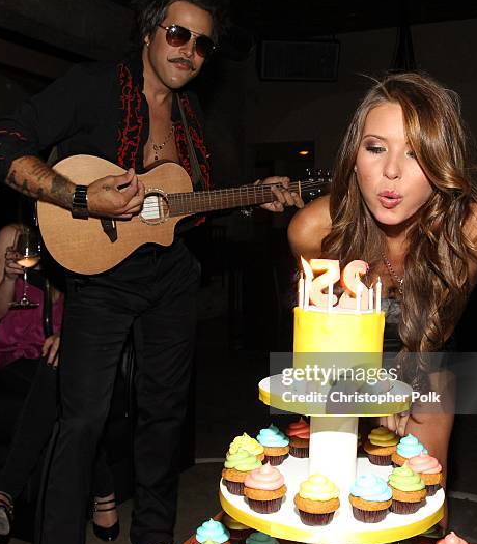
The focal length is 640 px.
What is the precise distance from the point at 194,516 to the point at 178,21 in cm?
217

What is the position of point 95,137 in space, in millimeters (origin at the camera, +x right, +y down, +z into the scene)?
(-517, -488, 2349)

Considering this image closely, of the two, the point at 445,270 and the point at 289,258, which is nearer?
the point at 445,270

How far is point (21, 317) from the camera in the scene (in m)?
3.00

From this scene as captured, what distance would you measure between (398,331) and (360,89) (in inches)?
320

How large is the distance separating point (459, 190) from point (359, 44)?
857 centimetres

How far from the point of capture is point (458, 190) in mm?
1738

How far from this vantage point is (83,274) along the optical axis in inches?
87.9

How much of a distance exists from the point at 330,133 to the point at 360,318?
29.5 ft

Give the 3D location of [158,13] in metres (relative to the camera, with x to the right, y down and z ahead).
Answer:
(-0.30, -0.95, 2.38)

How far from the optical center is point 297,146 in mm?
10212

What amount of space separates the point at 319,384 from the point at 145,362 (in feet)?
4.34

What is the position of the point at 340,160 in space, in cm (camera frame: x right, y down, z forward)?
(30, -33, 190)

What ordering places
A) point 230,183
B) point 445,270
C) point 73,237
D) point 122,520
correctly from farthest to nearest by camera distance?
point 230,183, point 122,520, point 73,237, point 445,270

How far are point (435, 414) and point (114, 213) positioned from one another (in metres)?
1.28

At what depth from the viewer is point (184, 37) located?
2.34 meters

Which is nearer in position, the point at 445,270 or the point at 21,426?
the point at 445,270

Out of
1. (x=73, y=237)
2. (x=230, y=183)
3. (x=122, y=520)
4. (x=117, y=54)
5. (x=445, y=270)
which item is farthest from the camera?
(x=230, y=183)

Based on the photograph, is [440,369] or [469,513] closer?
[440,369]

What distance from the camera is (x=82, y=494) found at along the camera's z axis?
2.09 metres

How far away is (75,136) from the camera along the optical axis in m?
2.37

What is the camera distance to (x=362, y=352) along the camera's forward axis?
120 centimetres

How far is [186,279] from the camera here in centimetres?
246
